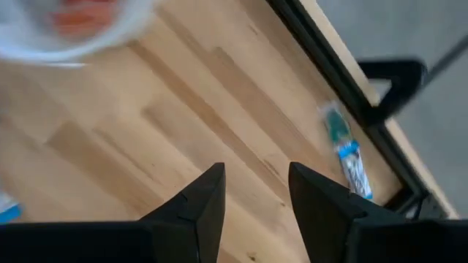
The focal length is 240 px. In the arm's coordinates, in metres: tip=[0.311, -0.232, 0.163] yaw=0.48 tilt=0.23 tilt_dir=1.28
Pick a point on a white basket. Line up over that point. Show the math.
White basket: at (30, 47)
Spot straight below the gripper: (224, 118)
Error right in the picture ~ -0.124 m
Error up in the picture ~ 0.061 m
Picture right, in the arm's axes = (cos(yaw), sin(yaw)) = (cos(0.48), sin(0.48)) = (0.887, 0.462)
Picture up, in the arm's axes = (-sin(yaw), cos(yaw)) = (-0.462, 0.887)
Move = error right * picture right + error up * picture up = -0.124 * (0.887, 0.462) + 0.061 * (-0.462, 0.887) = (-0.138, -0.003) m
Target = tip + move = (0.311, -0.232) + (-0.138, -0.003) = (0.173, -0.235) m
Distance to move = sqrt((-0.138)**2 + (-0.003)**2) = 0.138 m
Lined up before the move (within 0.02 m)? 0.138 >= 0.02, so no
